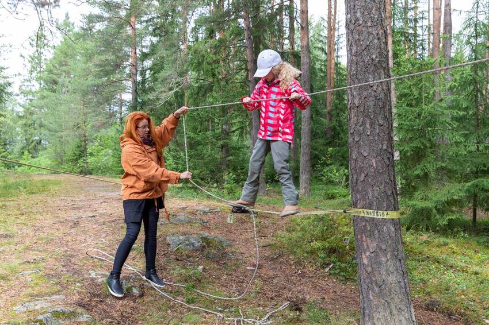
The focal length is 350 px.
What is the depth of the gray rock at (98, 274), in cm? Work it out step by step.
Edges: (88, 273), (108, 274)
Actual size ≈ 23.7 cm
Size in pixels = √((108 − 88)² + (274 − 273)²) = 20 px
Depth = focal length × actual size / size in pixels = 350 × 23.7 / 20 = 414.8 cm
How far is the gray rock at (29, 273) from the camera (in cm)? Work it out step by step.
Edges: (16, 274), (39, 271)
Actual size ≈ 25.9 cm
Size in pixels = √((39 − 16)² + (274 − 271)²) = 23 px
Depth = focal length × actual size / size in pixels = 350 × 25.9 / 23 = 394.1 cm
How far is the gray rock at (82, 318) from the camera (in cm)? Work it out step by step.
Edges: (74, 320), (93, 320)
Actual size ≈ 17.1 cm
Size in pixels = 93 − 74 = 19 px
Depth = focal length × actual size / size in pixels = 350 × 17.1 / 19 = 315.0 cm
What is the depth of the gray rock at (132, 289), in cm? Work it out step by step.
Edges: (121, 280), (142, 293)
Actual size ≈ 27.4 cm
Size in pixels = √((142 − 121)² + (293 − 280)²) = 25 px
Depth = focal length × actual size / size in pixels = 350 × 27.4 / 25 = 383.6 cm
